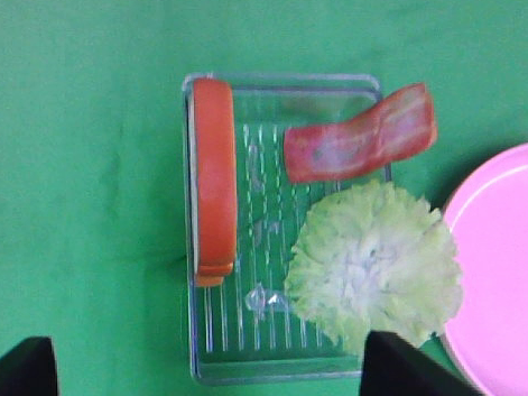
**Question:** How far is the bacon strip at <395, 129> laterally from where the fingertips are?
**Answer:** Around 122mm to the right.

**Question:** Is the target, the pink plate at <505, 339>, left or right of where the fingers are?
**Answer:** For the pink plate at <505, 339>, it's right.

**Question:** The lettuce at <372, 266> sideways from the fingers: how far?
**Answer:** Maybe 110mm to the right.

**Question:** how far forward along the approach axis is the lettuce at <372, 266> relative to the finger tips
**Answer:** The lettuce at <372, 266>: 223mm.

